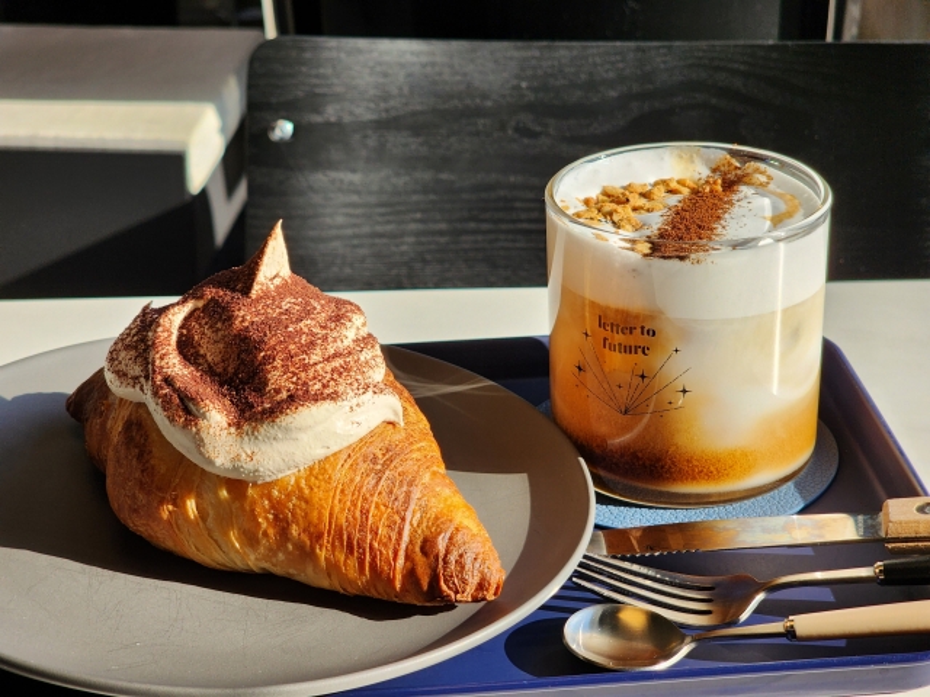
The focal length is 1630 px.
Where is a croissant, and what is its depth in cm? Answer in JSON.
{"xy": [281, 442], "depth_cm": 43.6}
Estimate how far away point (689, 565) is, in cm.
45.7
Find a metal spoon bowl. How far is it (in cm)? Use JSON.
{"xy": [625, 638], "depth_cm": 42.2}
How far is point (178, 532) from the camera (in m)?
0.45
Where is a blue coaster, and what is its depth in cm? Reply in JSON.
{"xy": [738, 510], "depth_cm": 48.5}
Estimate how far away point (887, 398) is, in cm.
56.5
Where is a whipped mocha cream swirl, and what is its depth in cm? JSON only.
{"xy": [256, 369], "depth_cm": 44.9}
